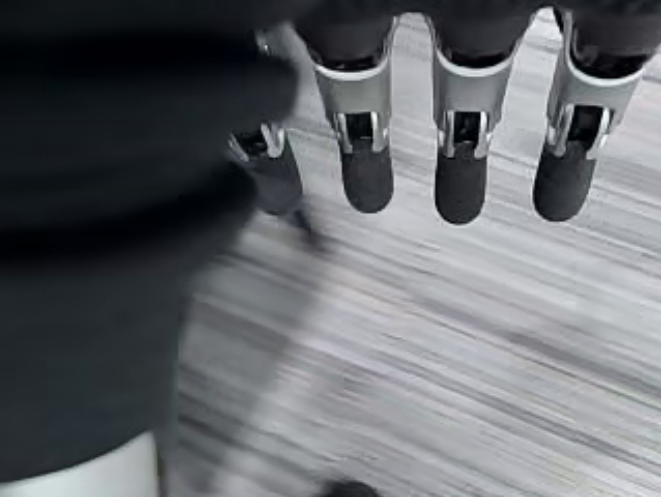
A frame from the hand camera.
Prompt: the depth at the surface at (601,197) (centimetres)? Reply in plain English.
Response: Estimated at 63.7 cm.

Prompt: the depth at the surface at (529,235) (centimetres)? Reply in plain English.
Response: Estimated at 63.7 cm.

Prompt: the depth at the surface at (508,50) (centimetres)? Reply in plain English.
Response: Estimated at 14.9 cm.

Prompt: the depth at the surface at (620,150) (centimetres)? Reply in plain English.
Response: Estimated at 65.4 cm.

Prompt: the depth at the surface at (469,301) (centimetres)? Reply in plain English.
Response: Estimated at 62.1 cm.

